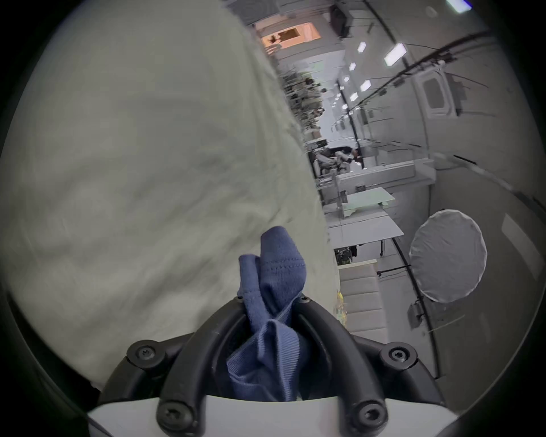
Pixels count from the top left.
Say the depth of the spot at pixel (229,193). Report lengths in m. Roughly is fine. 0.18 meters, roughly.
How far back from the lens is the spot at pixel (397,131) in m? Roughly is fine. It's about 5.27 meters away.
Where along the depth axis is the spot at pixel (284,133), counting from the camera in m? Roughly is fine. It's about 0.49 meters away.
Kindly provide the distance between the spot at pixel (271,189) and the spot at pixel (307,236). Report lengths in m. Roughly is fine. Roughly 0.26 meters in a straight line.
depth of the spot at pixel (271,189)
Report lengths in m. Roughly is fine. Close to 0.29 meters.
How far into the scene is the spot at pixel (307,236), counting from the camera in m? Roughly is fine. The camera is 0.50 meters from the spot at pixel (307,236).
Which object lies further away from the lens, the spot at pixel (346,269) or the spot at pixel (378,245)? The spot at pixel (378,245), I'd say.
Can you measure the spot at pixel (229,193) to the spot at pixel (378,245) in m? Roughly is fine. They're about 9.39 meters apart.
